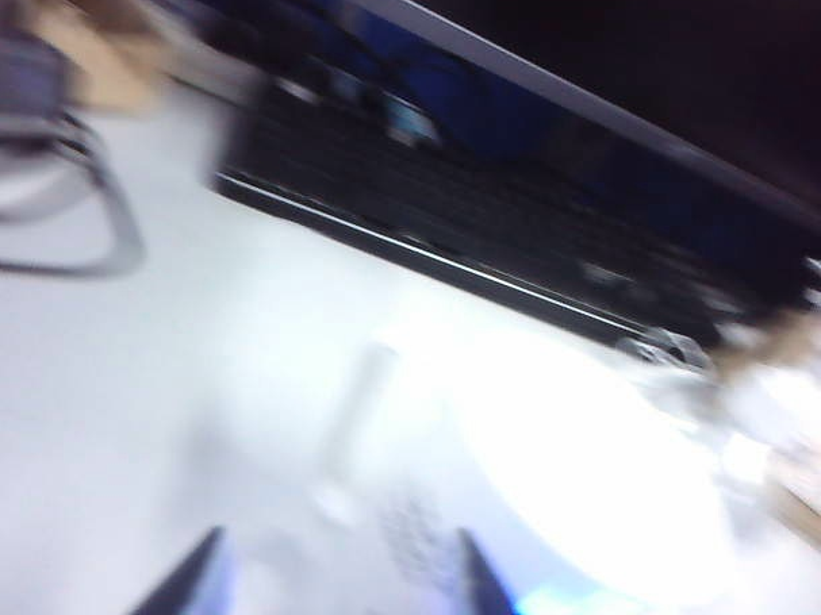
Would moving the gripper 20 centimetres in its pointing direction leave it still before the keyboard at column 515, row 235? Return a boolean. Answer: True
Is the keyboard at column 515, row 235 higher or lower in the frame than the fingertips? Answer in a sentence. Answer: In the frame, the keyboard at column 515, row 235 appears higher than the fingertips.
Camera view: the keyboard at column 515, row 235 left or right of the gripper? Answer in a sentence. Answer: Measured against the claw, the keyboard at column 515, row 235 lies right.
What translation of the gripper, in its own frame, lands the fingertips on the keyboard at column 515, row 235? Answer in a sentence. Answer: Move 9.4 centimetres right, 10.9 centimetres down and 36.6 centimetres forward.
